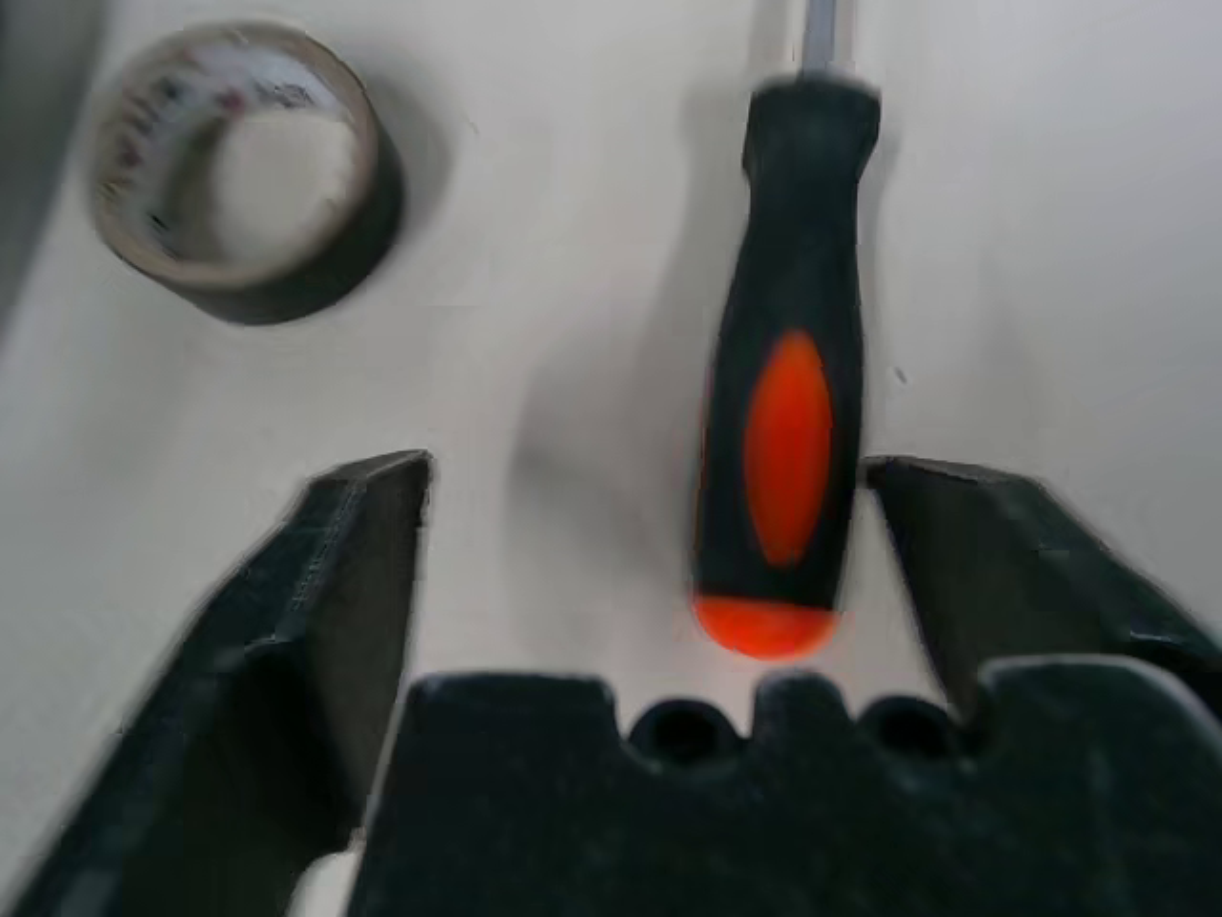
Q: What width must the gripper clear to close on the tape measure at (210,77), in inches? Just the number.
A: 2.1
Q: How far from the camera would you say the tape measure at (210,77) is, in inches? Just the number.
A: 5.4
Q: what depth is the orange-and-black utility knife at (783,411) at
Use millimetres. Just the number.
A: 112
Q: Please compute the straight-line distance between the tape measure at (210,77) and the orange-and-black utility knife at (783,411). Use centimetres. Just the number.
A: 11.8
